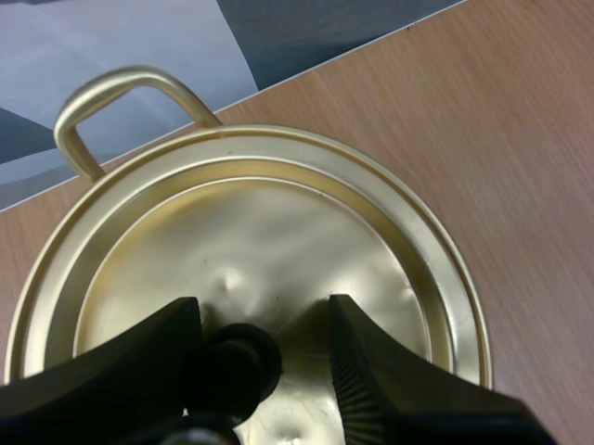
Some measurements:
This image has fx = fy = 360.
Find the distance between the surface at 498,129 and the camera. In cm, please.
I'd say 21.1 centimetres.

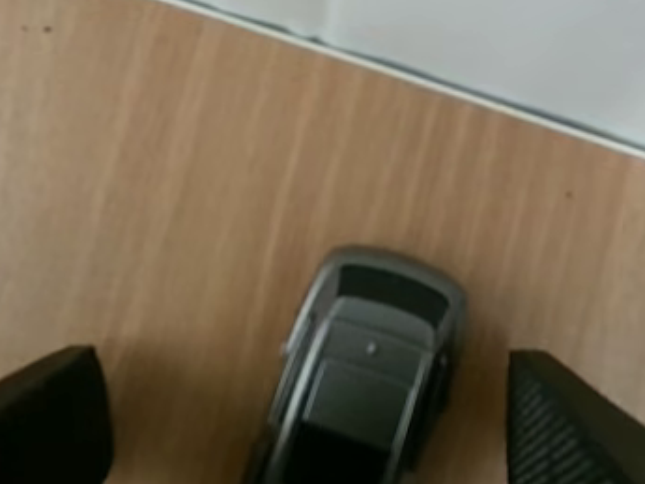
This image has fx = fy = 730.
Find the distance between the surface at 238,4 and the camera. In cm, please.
I'd say 12.5 centimetres.

